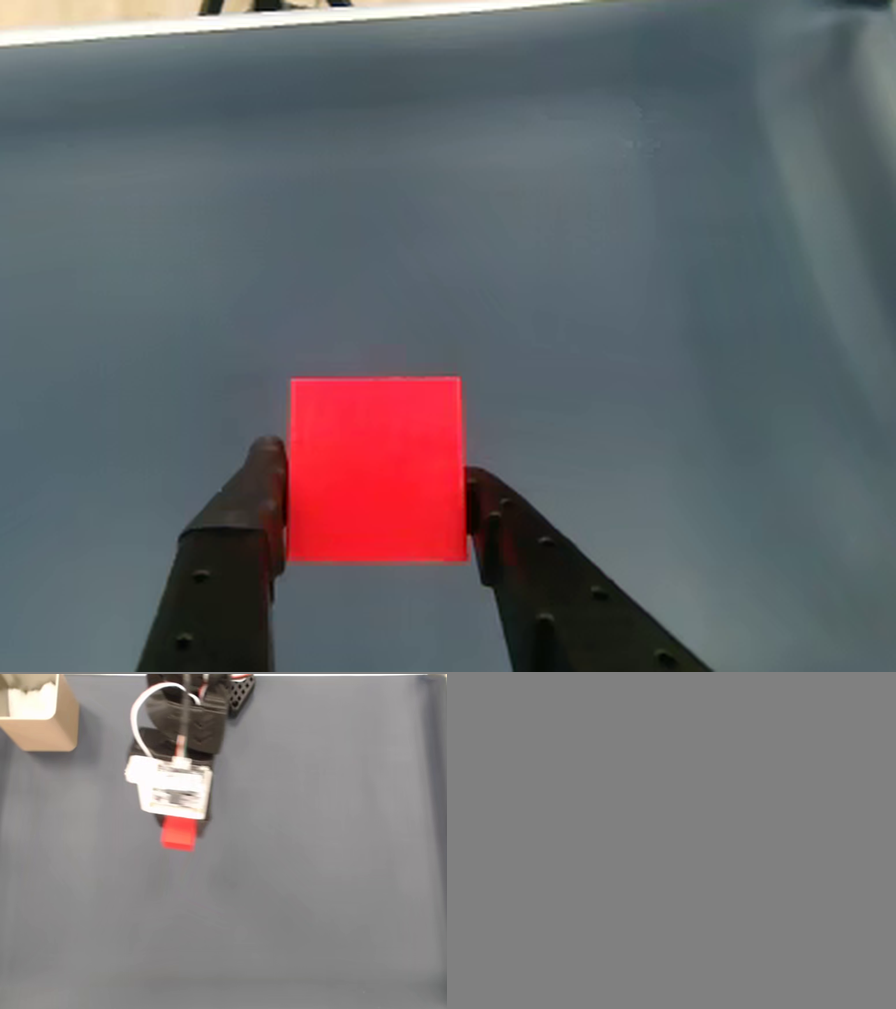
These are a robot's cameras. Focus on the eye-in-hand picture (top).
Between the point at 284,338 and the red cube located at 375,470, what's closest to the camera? red cube located at 375,470
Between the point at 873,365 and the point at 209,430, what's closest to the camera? point at 209,430
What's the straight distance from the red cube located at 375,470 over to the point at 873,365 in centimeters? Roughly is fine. 24
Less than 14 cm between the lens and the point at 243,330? no
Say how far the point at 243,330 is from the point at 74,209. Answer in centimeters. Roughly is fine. 9
